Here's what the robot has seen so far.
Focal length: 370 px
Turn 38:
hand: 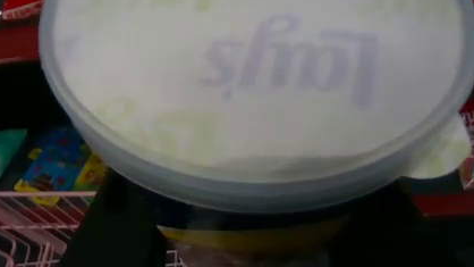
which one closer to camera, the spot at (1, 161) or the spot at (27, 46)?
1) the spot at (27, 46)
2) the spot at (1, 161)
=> 1) the spot at (27, 46)
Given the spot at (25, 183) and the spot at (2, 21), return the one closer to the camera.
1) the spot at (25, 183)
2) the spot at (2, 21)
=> 2) the spot at (2, 21)
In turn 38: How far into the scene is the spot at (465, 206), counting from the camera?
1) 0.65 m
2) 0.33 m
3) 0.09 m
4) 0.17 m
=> 1) 0.65 m
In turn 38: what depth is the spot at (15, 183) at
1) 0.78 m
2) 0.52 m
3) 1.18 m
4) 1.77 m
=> 1) 0.78 m
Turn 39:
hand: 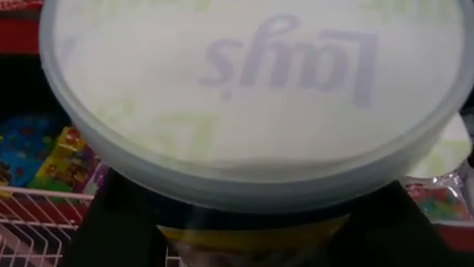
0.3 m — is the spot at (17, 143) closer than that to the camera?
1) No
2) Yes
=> 1) No
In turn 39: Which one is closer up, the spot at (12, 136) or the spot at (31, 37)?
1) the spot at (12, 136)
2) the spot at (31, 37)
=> 2) the spot at (31, 37)
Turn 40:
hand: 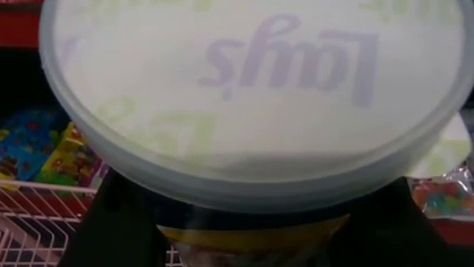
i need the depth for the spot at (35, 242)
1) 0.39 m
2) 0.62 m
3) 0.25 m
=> 2) 0.62 m
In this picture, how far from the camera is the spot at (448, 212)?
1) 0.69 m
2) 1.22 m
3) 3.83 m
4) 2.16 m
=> 1) 0.69 m
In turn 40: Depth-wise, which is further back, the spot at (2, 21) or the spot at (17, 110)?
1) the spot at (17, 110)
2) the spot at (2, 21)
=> 1) the spot at (17, 110)
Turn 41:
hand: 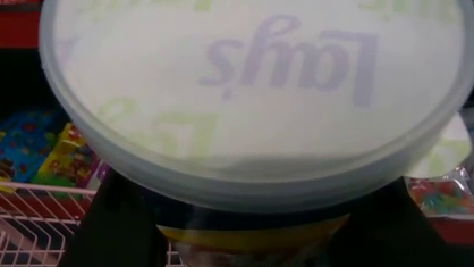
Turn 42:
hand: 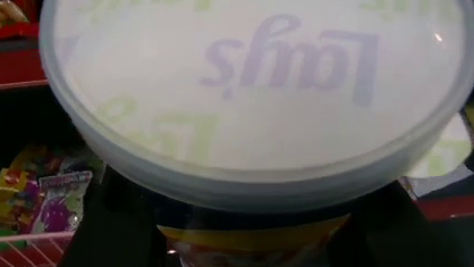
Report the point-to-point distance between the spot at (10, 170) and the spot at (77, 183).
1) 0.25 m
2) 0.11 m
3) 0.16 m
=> 3) 0.16 m
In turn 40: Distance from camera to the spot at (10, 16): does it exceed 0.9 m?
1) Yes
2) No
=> 2) No
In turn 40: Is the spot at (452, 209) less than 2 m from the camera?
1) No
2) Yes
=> 2) Yes
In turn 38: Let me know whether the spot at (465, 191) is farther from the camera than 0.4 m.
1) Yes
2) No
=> 1) Yes
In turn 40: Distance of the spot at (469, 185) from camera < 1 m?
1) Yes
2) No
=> 1) Yes
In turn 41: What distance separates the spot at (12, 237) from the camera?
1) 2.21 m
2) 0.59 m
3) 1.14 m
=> 2) 0.59 m
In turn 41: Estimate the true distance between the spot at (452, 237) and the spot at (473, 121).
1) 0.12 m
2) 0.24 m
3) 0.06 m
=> 2) 0.24 m
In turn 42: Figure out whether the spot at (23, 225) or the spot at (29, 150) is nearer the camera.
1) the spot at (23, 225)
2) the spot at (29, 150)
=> 1) the spot at (23, 225)
